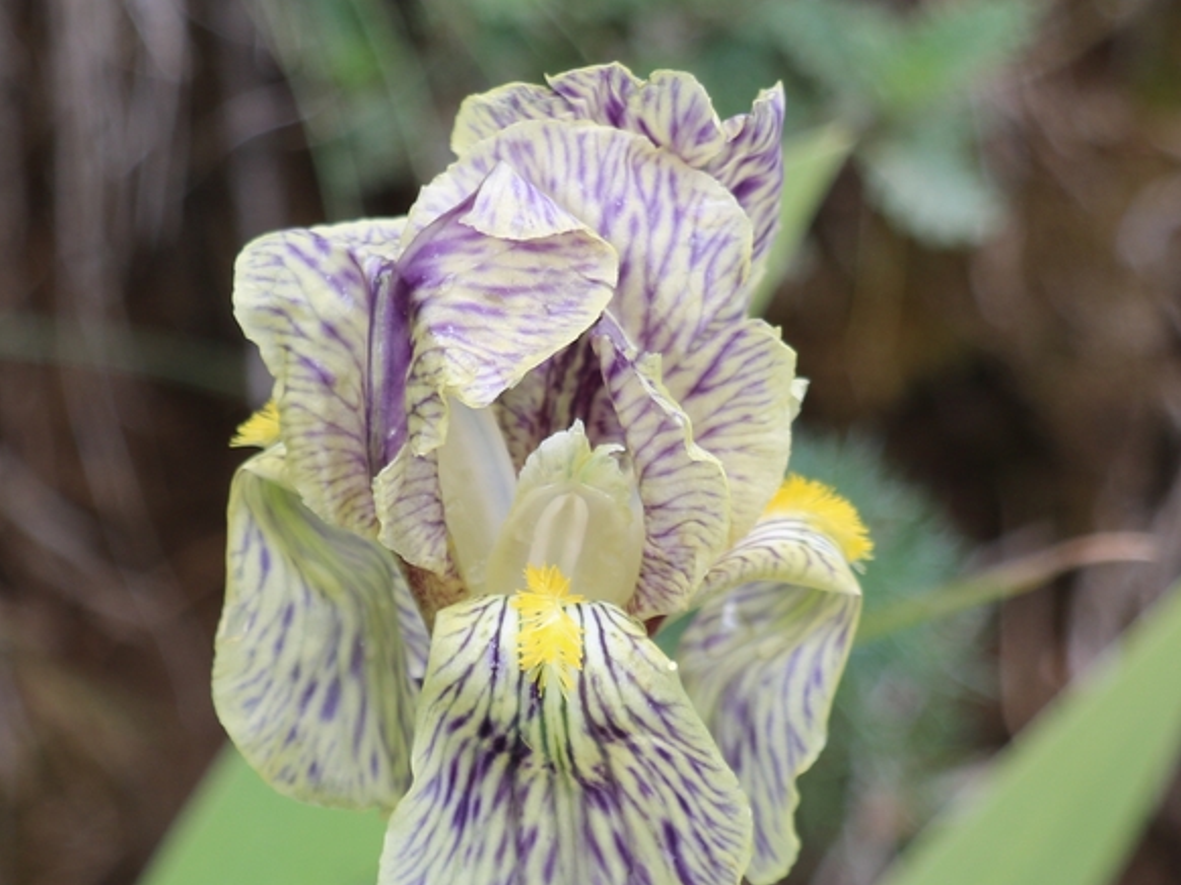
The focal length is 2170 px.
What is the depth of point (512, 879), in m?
0.171
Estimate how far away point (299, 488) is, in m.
0.181
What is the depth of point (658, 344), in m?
0.189
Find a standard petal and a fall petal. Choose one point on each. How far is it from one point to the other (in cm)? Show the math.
Standard petal: pixel (471, 333), depth ≈ 17.6 cm
Fall petal: pixel (559, 812), depth ≈ 17.4 cm
Difference in the image plane ≈ 3.9 cm
Depth difference = 17.6 − 17.4 = 0.2 cm
Distance = √(difference in the image plane² + depth difference²) = √(3.9² + 0.2²) = 3.9 cm
